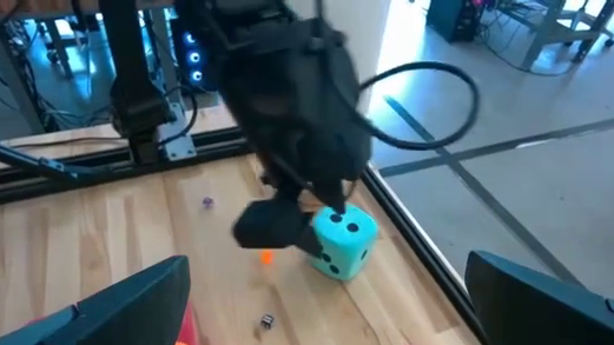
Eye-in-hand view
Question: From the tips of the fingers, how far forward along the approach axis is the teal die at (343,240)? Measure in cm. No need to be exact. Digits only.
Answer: 38

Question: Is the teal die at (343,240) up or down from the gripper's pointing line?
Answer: down

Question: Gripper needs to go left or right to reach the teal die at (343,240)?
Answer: right

